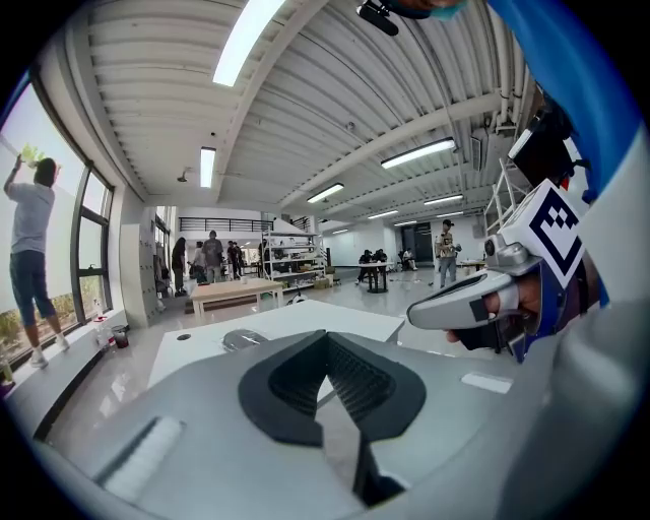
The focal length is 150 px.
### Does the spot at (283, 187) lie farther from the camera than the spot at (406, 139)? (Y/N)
Y

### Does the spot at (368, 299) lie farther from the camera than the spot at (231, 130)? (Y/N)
Y

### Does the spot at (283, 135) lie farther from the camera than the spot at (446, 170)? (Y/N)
N

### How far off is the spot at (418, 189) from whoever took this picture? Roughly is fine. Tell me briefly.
383 cm from the camera.

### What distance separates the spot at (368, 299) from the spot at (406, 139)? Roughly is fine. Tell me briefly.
They're about 316 cm apart.

